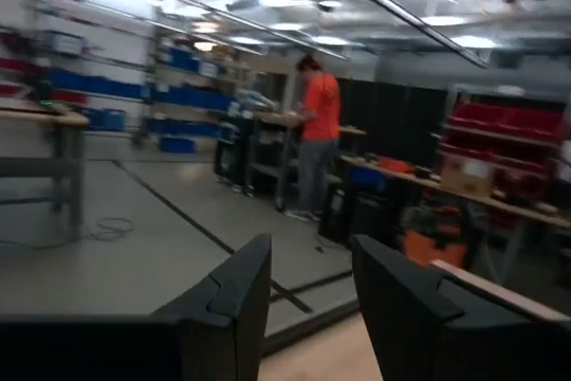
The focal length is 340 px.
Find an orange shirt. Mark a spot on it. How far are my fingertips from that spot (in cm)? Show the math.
Where the fingertips would meet: at (318, 253), depth ≈ 11.0 cm
Orange shirt: at (323, 98), depth ≈ 338.1 cm
Ahead = object depth − fingertip depth = 338.1 − 11.0 = 327.1 cm
Right of the fingertips ≈ 34.9 cm
Down from the fingertips ≈ -95.2 cm
Straight-line distance = √(ahead² + right² + down²) = √(327.1² + 34.9² + (-95.2)²) = 342.5 cm
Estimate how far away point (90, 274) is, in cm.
205.9
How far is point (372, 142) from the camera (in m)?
4.739
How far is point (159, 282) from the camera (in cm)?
211.3
